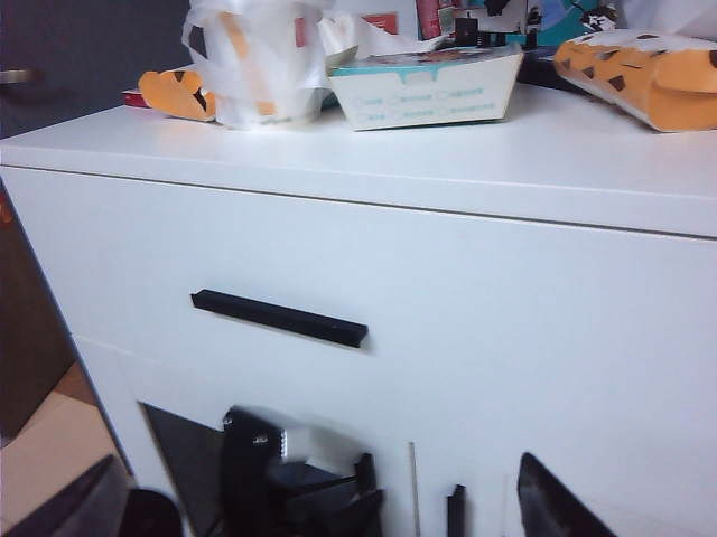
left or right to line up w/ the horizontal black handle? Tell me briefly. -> Left for the horizontal black handle.
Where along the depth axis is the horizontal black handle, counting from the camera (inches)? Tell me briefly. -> That's 14.1 inches.
